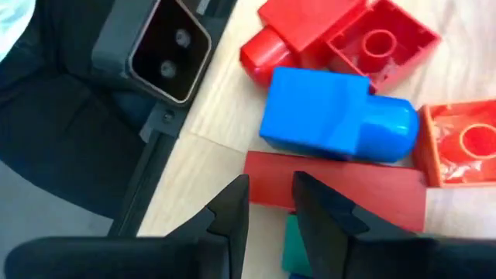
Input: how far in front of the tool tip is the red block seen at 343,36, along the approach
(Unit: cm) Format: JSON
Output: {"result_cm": 2.2}
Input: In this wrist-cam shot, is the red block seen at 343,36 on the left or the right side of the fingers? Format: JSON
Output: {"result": "right"}
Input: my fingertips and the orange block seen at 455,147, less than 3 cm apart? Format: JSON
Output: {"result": false}
